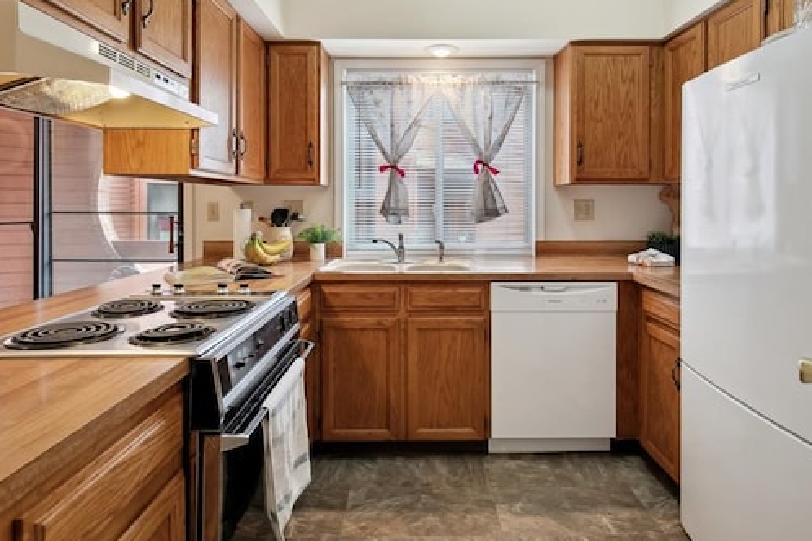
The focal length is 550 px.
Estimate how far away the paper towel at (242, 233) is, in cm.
287.7
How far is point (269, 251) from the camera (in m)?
2.78
